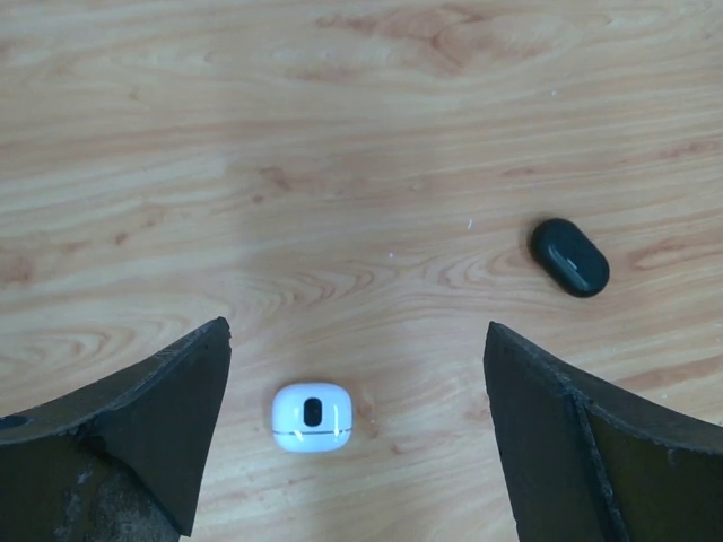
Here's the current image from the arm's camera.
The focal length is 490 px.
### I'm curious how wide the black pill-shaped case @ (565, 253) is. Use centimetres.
3.7 cm

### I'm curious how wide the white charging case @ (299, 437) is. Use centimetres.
5.2 cm

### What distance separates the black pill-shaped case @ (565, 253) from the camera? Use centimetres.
34.9 cm

